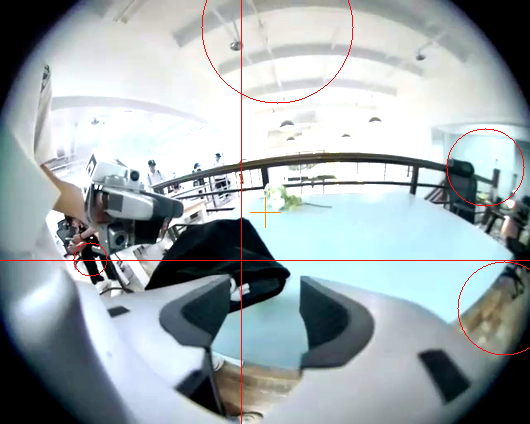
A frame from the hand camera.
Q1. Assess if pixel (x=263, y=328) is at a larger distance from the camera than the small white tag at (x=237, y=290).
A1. No

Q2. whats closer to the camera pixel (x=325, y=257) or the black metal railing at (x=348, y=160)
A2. pixel (x=325, y=257)

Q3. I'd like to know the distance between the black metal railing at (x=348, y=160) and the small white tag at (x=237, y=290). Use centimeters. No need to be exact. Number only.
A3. 107

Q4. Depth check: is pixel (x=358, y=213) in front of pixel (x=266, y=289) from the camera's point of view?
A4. No

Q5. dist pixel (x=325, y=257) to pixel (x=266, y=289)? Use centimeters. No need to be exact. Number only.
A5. 15

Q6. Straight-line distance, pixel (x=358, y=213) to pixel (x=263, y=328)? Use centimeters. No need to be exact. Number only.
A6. 51

